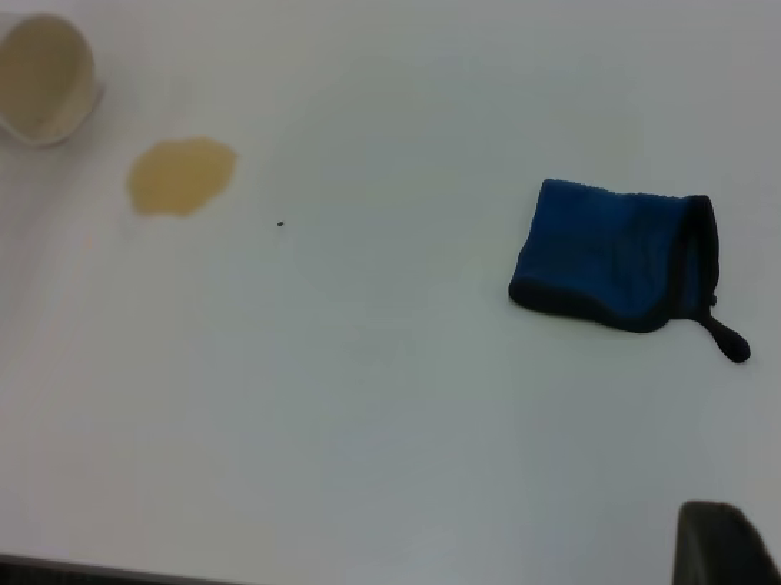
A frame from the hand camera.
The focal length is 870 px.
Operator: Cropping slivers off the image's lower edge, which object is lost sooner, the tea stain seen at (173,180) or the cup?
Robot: The tea stain
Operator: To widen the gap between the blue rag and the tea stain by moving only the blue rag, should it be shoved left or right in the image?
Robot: Right
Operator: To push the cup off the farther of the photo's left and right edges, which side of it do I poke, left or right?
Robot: Left
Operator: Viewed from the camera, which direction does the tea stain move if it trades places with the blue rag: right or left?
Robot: Right
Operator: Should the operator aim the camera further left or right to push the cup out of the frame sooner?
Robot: Right
